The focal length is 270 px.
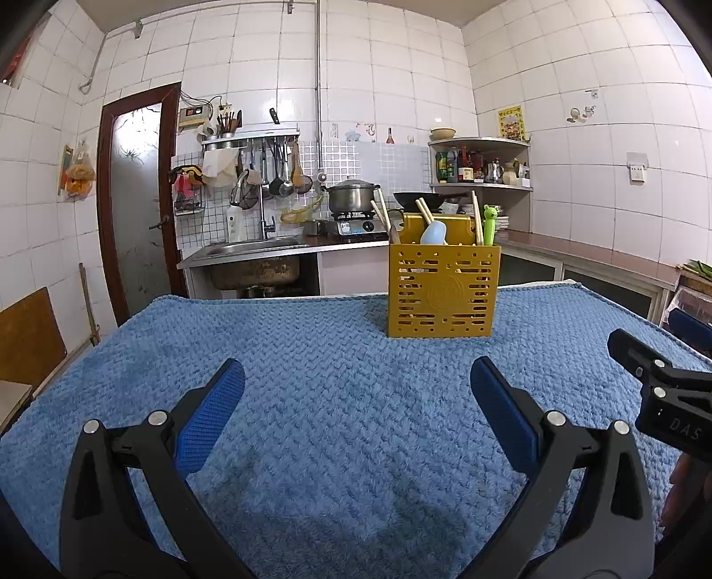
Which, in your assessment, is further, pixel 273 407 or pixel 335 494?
pixel 273 407

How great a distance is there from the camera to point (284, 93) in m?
1.408

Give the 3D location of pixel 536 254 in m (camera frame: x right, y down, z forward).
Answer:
(0.829, -0.132, 1.062)

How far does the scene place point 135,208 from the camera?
1.310m

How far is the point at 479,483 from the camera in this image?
145 mm

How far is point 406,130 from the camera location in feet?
5.667

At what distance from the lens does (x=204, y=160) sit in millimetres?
1236

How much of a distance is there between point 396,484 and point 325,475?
0.172 ft

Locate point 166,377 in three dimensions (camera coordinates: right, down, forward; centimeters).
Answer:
(-23.2, 11.6, 26.5)

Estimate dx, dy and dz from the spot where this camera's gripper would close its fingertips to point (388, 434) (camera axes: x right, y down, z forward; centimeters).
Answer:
(2.8, 9.2, 7.6)

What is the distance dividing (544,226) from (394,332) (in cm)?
174.1

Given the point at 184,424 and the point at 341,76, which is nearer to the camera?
the point at 184,424

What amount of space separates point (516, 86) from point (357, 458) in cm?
232.0

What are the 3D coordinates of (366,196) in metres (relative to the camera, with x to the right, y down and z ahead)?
(0.052, -0.446, 1.355)

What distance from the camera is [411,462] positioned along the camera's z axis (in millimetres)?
175

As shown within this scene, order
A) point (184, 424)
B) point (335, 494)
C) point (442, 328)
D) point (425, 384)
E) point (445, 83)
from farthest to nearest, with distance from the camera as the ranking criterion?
point (445, 83), point (442, 328), point (425, 384), point (335, 494), point (184, 424)

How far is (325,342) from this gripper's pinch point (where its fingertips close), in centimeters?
24.6

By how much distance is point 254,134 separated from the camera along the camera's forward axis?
4.417ft

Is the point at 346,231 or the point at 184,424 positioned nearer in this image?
the point at 184,424

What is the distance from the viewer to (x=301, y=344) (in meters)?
0.361

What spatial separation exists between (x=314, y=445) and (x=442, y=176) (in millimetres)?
1992

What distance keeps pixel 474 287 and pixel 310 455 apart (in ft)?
0.935

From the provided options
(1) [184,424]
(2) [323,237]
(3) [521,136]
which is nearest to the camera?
(1) [184,424]

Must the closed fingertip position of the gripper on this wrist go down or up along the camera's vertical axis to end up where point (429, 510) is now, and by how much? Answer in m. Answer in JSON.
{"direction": "down", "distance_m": 0.115}

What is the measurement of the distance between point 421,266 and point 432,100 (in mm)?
2026

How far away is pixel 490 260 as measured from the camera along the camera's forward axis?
332mm

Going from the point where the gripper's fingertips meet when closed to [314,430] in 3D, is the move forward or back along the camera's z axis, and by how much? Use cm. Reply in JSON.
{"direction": "forward", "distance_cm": 8.3}
